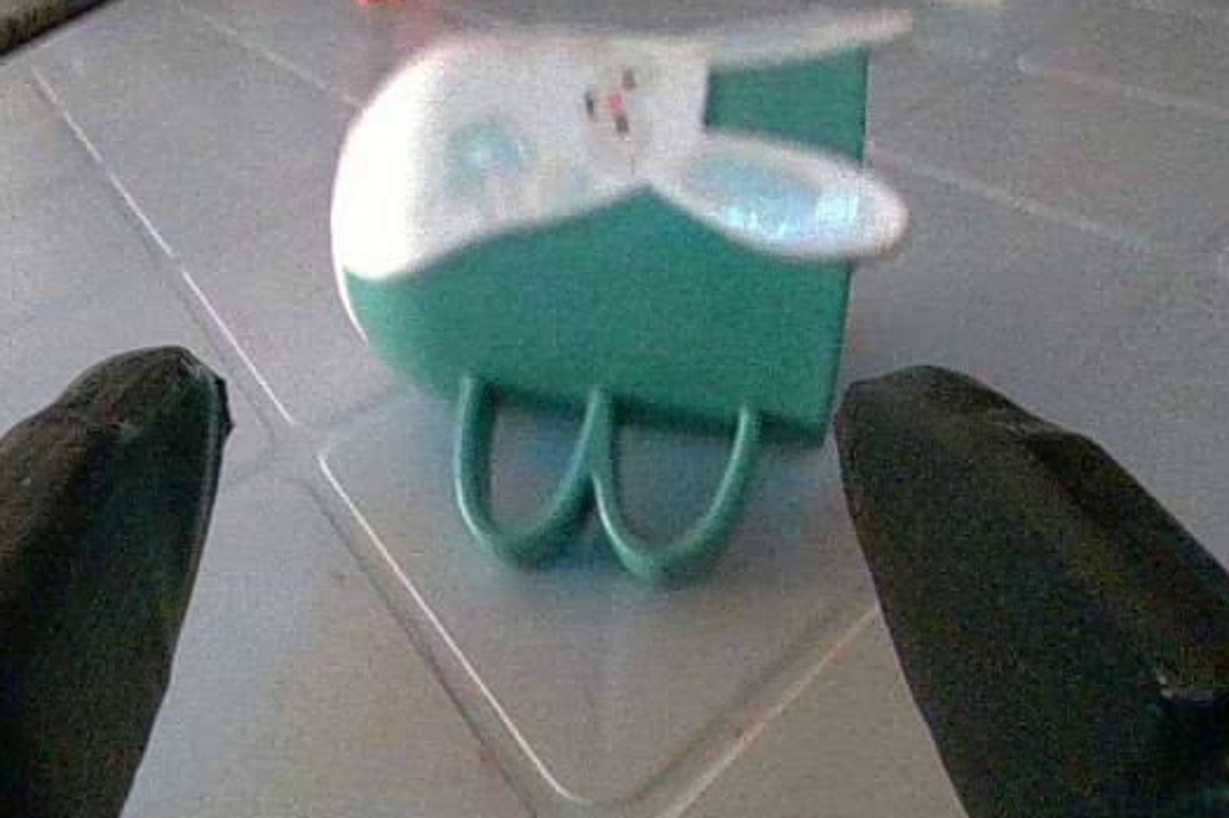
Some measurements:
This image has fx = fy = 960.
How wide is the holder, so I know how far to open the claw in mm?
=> 95mm
